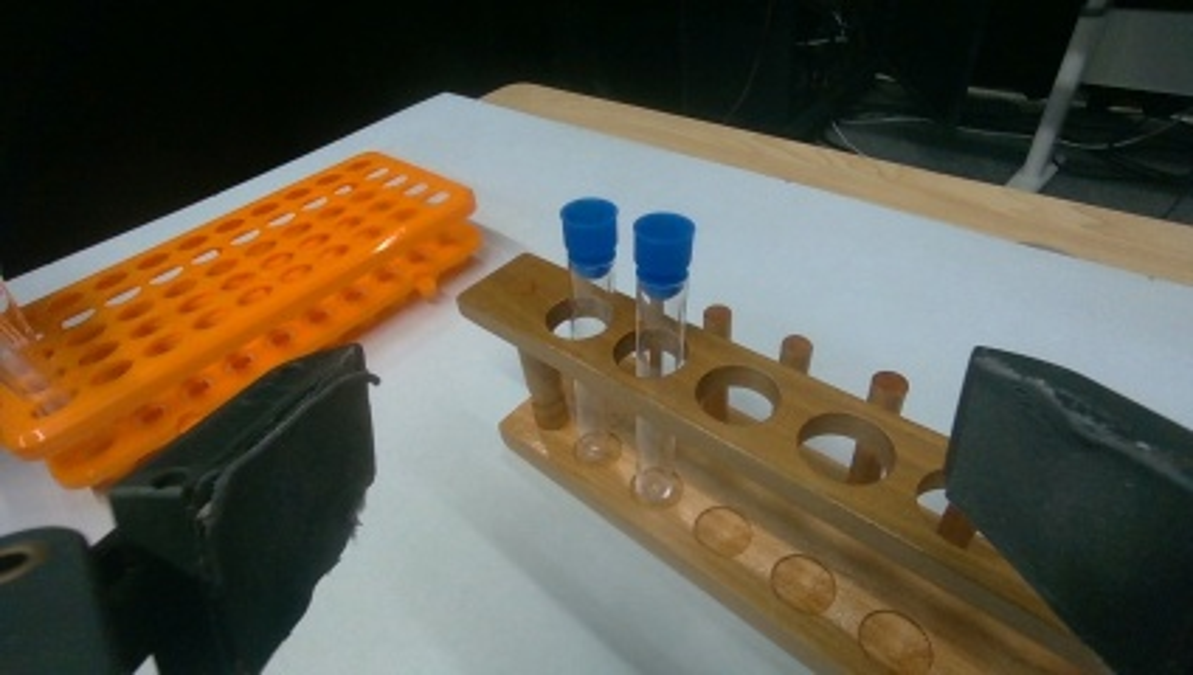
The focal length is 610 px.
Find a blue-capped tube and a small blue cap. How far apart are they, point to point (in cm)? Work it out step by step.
Blue-capped tube: at (665, 232), depth ~ 16.0 cm
Small blue cap: at (589, 215), depth ~ 17.2 cm
Difference in the image plane ~ 2.1 cm
Depth difference = 17.2 - 16.0 = 1.2 cm
Distance = sqrt(difference in the image plane**2 + depth difference**2) = sqrt(2.1**2 + 1.2**2) = 2.4 cm
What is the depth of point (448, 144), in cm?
53.7
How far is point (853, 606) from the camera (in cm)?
18.9
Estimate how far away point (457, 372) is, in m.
0.315
